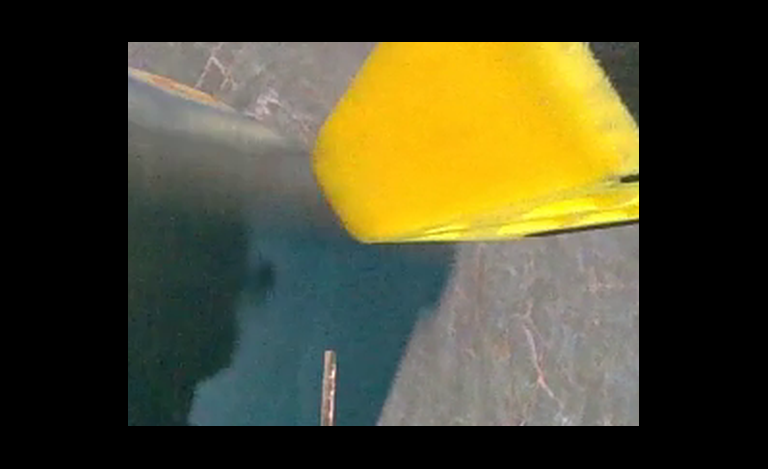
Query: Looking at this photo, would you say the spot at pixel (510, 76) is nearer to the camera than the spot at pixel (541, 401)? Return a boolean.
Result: true
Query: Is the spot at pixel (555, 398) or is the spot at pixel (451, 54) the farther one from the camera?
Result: spot at pixel (555, 398)
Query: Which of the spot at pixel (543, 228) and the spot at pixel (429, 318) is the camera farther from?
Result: spot at pixel (429, 318)
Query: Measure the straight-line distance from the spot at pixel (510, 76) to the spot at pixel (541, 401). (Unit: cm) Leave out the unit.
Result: 30.9
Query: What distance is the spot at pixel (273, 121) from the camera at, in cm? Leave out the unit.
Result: 35.3
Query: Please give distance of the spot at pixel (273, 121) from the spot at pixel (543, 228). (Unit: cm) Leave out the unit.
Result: 26.0
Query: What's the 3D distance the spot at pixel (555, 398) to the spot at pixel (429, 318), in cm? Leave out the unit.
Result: 8.2
